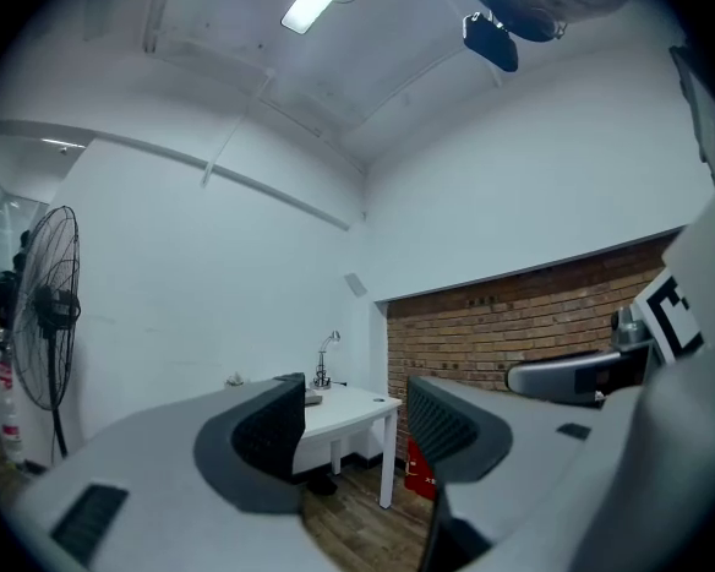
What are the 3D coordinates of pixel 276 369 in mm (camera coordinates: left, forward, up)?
(503, 1021, -512)

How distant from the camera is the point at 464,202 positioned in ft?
3.56

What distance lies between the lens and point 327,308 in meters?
1.38

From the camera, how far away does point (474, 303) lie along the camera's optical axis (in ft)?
3.39

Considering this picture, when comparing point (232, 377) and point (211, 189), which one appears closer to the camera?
point (232, 377)

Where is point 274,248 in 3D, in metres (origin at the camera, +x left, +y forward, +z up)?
(0.564, 1.190, 0.262)

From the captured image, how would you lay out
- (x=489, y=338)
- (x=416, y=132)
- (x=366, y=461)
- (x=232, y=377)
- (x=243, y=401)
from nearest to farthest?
(x=243, y=401) < (x=232, y=377) < (x=489, y=338) < (x=366, y=461) < (x=416, y=132)

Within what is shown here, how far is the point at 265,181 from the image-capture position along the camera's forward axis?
114.8cm

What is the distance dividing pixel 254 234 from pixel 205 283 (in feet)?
1.44

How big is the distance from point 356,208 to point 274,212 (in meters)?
0.84

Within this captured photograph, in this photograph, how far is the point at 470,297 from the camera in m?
1.06

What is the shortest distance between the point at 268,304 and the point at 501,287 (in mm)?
1422

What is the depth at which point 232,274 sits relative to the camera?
96.7cm

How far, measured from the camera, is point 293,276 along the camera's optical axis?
4.090 feet

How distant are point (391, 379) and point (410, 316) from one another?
1.741ft

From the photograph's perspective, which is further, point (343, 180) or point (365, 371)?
point (343, 180)

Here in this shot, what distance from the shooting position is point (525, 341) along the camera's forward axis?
761mm

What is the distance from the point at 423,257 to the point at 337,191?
3.370 feet

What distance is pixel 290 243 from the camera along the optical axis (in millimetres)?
1280

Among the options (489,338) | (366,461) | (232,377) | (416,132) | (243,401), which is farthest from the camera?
(416,132)

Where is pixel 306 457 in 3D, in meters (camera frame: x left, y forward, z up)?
(0.334, 0.907, -1.113)

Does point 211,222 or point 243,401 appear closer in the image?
point 243,401

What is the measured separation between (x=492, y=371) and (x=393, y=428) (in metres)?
0.64
